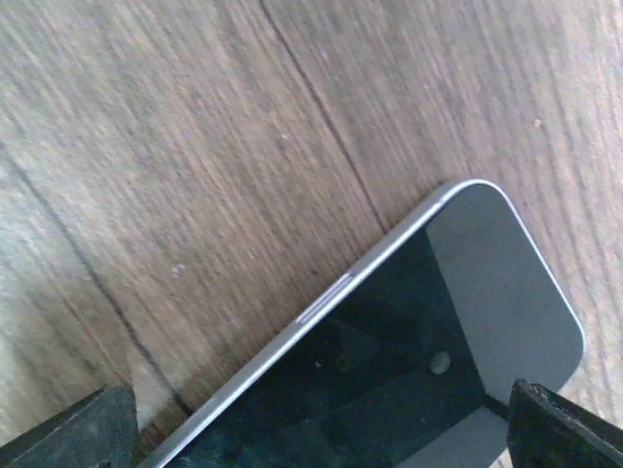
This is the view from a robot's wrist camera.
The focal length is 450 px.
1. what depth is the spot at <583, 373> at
137 millimetres
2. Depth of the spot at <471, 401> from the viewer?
117 millimetres
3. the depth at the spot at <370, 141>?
107 millimetres
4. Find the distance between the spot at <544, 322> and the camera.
120 millimetres
